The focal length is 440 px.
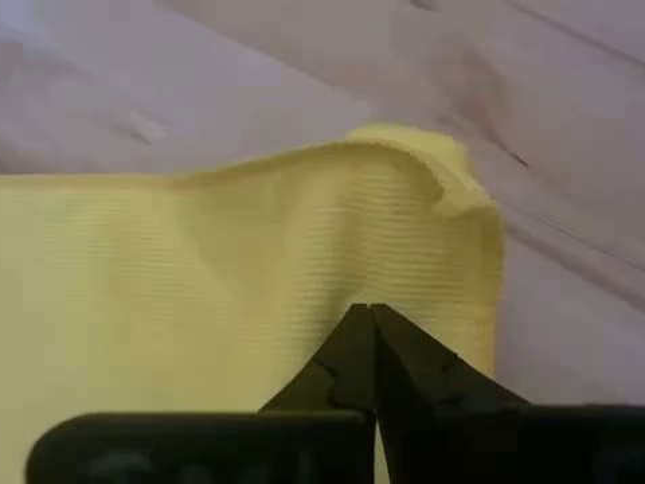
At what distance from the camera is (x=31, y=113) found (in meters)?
0.20

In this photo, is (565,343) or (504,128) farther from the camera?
(504,128)

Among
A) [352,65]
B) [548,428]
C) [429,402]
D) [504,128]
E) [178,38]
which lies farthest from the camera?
[178,38]

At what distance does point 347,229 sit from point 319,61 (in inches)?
3.04

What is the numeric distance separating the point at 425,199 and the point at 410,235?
0.037ft

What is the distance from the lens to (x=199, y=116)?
0.17 meters

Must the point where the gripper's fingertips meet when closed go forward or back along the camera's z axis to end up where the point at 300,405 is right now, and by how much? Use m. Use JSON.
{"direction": "back", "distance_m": 0.050}

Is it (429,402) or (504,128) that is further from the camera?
(504,128)

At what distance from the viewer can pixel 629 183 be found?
13.1 centimetres

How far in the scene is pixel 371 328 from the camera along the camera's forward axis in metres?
0.09

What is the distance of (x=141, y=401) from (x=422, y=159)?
0.392ft

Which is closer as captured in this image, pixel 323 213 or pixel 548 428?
pixel 548 428

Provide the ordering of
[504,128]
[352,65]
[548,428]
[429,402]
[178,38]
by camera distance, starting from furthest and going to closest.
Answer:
[178,38]
[352,65]
[504,128]
[429,402]
[548,428]

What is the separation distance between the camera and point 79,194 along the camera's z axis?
0.17 meters

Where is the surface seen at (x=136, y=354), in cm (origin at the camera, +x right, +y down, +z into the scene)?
(-6.4, 3.9, 15.0)

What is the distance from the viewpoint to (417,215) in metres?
0.13

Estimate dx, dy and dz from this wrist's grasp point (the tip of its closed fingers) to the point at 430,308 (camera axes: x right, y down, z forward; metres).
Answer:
(0.020, 0.000, 0.018)

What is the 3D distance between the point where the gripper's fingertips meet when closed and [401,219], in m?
0.03

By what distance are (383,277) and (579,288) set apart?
2.28 inches

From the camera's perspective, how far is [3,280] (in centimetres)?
17.0

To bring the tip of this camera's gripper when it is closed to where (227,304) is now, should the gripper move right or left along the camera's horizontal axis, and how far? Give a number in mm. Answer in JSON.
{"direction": "left", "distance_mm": 43}

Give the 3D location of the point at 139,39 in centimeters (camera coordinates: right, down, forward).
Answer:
(-8.1, -9.0, 19.4)

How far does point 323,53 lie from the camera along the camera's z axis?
16.9 cm

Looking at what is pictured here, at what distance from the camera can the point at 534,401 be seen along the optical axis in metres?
0.12

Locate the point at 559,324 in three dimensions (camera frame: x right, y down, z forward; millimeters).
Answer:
(69, 24, 126)

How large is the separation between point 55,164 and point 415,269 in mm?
157

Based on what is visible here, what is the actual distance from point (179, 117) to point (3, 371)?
11.6 centimetres
